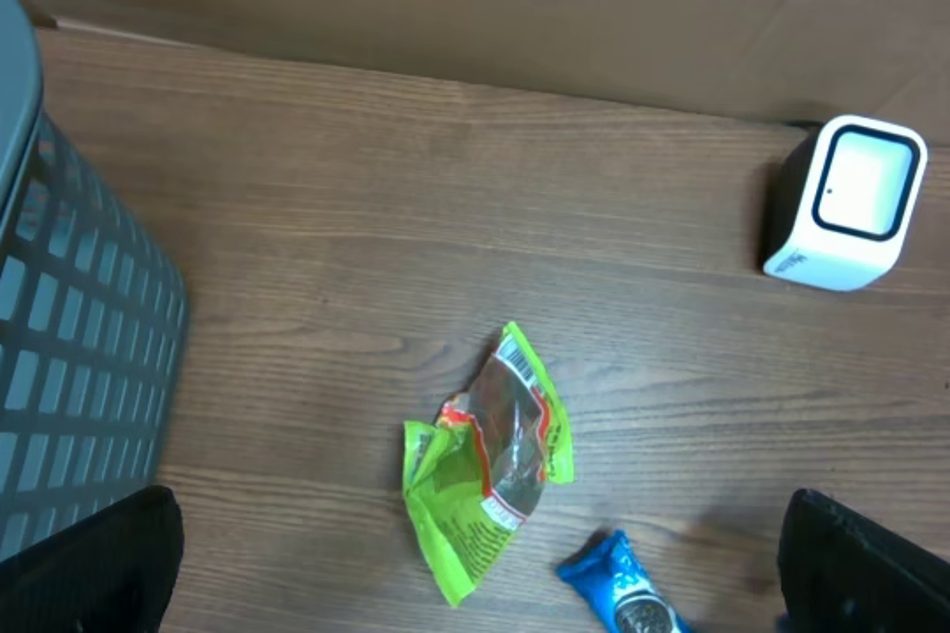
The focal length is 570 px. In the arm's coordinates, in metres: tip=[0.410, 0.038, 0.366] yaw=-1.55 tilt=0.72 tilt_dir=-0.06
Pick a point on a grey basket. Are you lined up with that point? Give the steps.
Grey basket: at (14, 352)
Where the gripper would land if lowered straight down: (438, 483)
Error right in the picture ≈ -0.196 m
Error up in the picture ≈ 0.057 m
Picture right, in the arm's axes = (cos(yaw), sin(yaw)) = (cos(-1.55), sin(-1.55)) = (0.021, -1.000)
Picture up, in the arm's axes = (-sin(yaw), cos(yaw)) = (1.000, 0.021)
Move = error right * picture right + error up * picture up = -0.196 * (0.021, -1.000) + 0.057 * (1.000, 0.021) = (0.053, 0.197) m
Goal = tip + move = (0.410, 0.038) + (0.053, 0.197) = (0.463, 0.235) m
Distance to move = sqrt(0.053^2 + 0.197^2) = 0.204 m
Lined up (within 0.02 m)? 0.204 >= 0.02, so no
